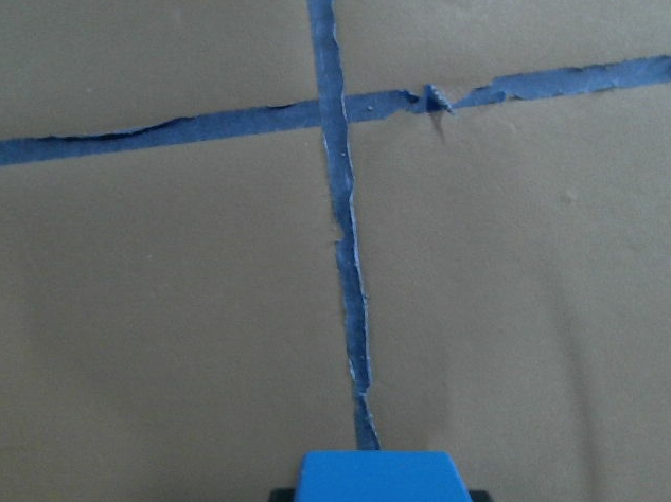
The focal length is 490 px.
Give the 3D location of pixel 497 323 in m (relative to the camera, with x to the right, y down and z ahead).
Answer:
(0.059, 0.026, 0.178)

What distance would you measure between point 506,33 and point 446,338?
0.371 feet

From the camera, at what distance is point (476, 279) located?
178mm

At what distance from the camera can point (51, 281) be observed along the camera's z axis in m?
0.188

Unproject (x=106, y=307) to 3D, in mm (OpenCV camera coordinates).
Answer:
(-87, 22, 187)

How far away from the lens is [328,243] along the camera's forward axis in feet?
0.595

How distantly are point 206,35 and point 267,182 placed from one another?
60mm

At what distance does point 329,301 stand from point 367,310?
15 mm

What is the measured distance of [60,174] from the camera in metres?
0.187

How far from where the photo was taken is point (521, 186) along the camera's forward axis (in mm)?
177

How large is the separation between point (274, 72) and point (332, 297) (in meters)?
0.086

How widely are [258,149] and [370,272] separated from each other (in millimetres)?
62

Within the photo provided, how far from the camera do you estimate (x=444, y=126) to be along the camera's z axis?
179 mm

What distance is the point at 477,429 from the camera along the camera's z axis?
178 millimetres

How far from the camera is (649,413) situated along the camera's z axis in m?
0.175

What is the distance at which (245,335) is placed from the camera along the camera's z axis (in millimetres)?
183

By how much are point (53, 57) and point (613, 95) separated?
0.209 meters

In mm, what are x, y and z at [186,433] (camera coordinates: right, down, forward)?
(-56, 69, 185)
